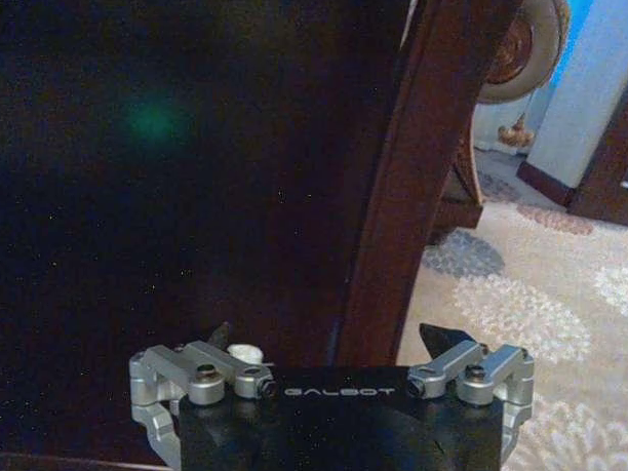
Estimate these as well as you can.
Query: Let me know the depth of the surface at (246, 138). [mm] Leave out the unit.
Result: 343
Query: I need the actual distance from the surface at (246, 138) to the surface at (400, 26), not the on-screen one. [mm] Leave out the unit.
Result: 151
Query: Tell me the distance from the viewpoint to the surface at (128, 198). [mm] Leave out the unit.
Result: 353
